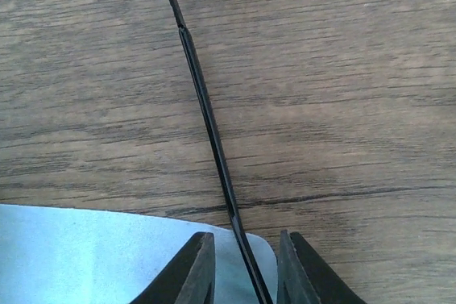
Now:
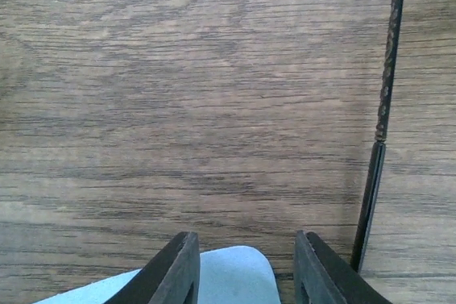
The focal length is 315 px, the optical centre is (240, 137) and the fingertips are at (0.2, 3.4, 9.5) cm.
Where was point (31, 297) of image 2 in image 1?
out of view
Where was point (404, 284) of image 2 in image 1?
[290, 208]
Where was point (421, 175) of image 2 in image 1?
[300, 105]
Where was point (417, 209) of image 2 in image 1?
[298, 137]
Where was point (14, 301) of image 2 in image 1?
out of view
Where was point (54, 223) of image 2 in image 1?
out of view
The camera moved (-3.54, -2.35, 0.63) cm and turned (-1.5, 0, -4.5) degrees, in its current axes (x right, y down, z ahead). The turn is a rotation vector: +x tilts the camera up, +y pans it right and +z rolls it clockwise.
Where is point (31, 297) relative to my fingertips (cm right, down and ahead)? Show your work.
Same point in image 1: out of view, so can't triangulate
Estimated depth ≈ 10.7 cm
Right of the camera = (x - centre x) × depth / focal length = (31 - 240) × 10.7 / 315 = -7.1 cm
Down from the camera = (y - centre y) × depth / focal length = (297 - 137) × 10.7 / 315 = 5.4 cm
Offset = (right, down, depth) - fingertips = (-7.1, 5.4, 10.7) - (0.2, 3.4, 9.5) = (-7.3, 2.0, 1.2) cm
Would closing now pinch that exact spot? no
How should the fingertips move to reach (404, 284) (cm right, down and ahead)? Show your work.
Same point in image 1: (290, 208)
Lens distortion: small
Corrected for the turn = (290, 208) rotated by (1.5, 0, 4.5) degrees = (284, 203)
Parallax in x = 284 - 404 = -120 px
Pixels from centre = 284 - 240 = 44 px
Depth = (focal length × move right - pixels from centre × move ahead) / parallax = (315 × (-3.54) - 44 × 0.63) / (-120) = (-1115.1 - 27.72) / (-120) = -1142.82 / (-120) = 9.5 cm
Right of the camera = (x - centre x) × depth / focal length = (404 - 240) × 9.5 / 315 = 4.9 cm
Down from the camera = (y - centre y) × depth / focal length = (284 - 137) × 9.5 / 315 = 4.4 cm
Offset = (right, down, depth) - fingertips = (4.9, 4.4, 9.5) - (0.2, 3.4, 9.5) = (4.7, 1.0, 0.0) cm
Would closing now pinch that exact spot? maybe
